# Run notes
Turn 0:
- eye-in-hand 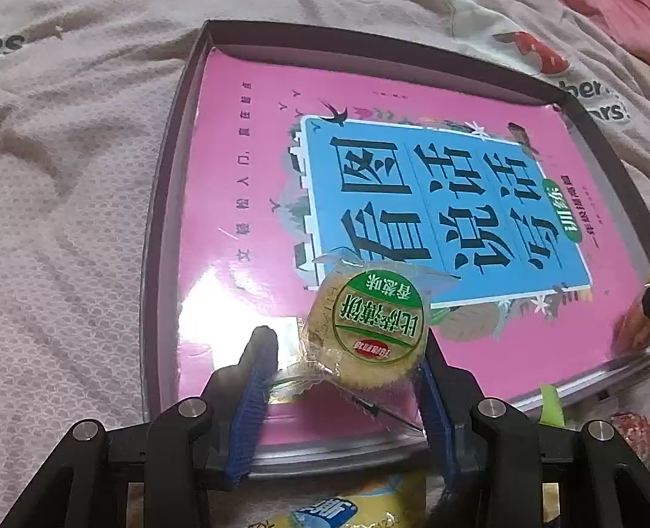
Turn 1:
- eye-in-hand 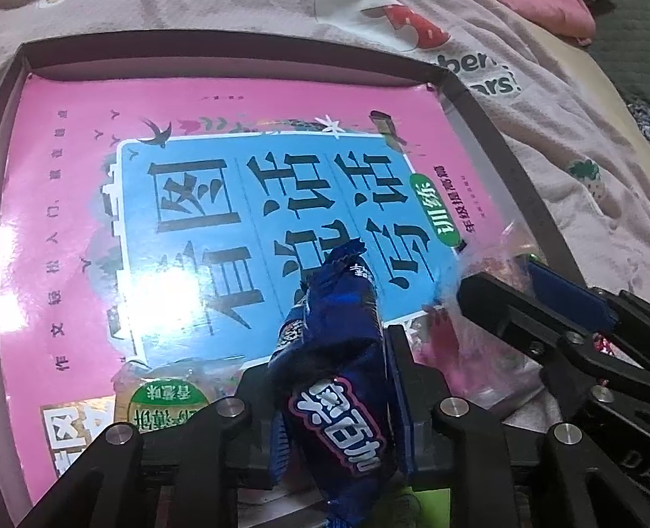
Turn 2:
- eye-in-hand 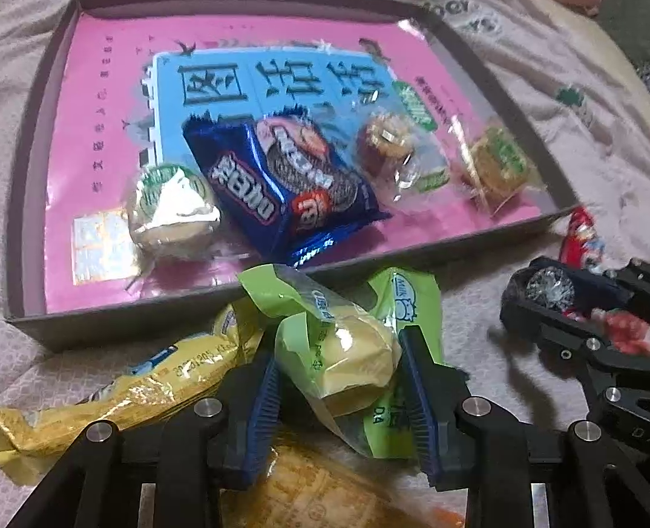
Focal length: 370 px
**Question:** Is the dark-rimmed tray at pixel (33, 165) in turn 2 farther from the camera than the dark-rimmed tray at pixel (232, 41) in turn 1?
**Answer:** nope

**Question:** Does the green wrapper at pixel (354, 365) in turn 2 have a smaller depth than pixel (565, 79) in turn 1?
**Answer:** yep

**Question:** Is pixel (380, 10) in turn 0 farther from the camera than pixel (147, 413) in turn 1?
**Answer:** yep

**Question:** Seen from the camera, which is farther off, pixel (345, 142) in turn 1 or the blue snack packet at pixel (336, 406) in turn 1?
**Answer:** pixel (345, 142) in turn 1

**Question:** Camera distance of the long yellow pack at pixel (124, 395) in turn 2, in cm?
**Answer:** 9.7

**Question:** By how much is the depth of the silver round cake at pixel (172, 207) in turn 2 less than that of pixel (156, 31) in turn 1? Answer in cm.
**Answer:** 3.2

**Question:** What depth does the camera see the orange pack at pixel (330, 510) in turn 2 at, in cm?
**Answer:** 10.3

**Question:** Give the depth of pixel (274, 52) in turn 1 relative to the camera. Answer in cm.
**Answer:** 20.0

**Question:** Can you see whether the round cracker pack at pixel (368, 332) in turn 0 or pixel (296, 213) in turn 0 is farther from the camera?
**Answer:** pixel (296, 213) in turn 0

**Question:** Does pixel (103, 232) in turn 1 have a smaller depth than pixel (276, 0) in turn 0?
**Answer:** yep

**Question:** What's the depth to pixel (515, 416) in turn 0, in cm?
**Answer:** 7.2

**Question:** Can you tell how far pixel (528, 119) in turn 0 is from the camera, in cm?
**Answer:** 24.9

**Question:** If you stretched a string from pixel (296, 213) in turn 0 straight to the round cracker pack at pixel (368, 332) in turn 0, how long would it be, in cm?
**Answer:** 7.8

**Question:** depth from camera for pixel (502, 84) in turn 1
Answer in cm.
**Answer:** 30.1

